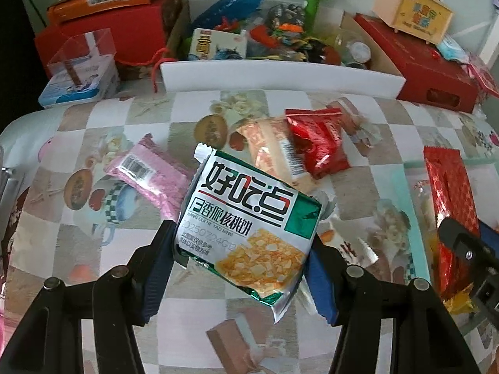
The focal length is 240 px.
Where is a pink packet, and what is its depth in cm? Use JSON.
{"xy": [147, 174], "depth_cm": 21.5}
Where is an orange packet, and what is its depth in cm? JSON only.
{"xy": [270, 149], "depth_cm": 23.1}
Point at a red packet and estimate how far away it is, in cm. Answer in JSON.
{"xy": [318, 138], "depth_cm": 22.8}
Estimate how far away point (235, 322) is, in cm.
17.6
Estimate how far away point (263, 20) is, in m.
0.467
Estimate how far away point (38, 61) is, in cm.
36.7
